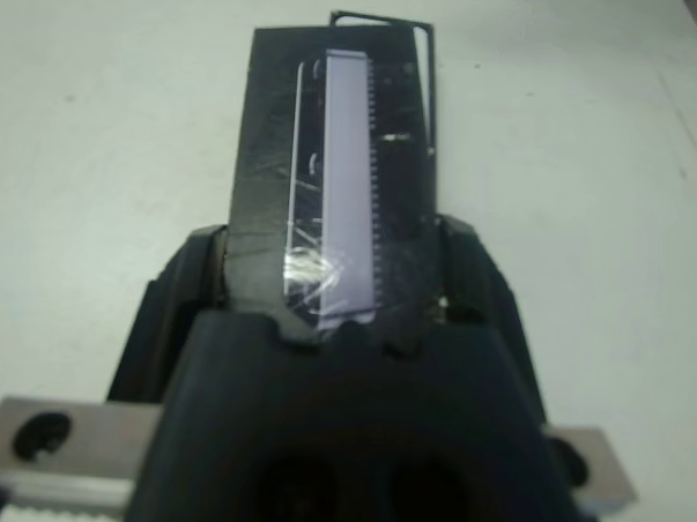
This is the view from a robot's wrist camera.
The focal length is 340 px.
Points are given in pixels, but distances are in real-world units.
1. How far is the point at x=206, y=179 away from the point at x=549, y=45? Use a full sentence.
distance from the point at x=206, y=179 to the point at x=549, y=45 is roughly 22.2 cm
2. which is nearer, the point at x=109, y=51 or the point at x=72, y=218
Use a full sentence.
Of the point at x=109, y=51 and the point at x=72, y=218, nearest the camera position is the point at x=72, y=218.
3. How much distance separates the camera from the point at x=549, y=45? Use a full sentence.
The point at x=549, y=45 appears at a camera distance of 21.7 cm.
4. From where the camera sits, does the point at x=572, y=229 lie nearer than the point at x=452, y=88? Answer yes or no.
yes
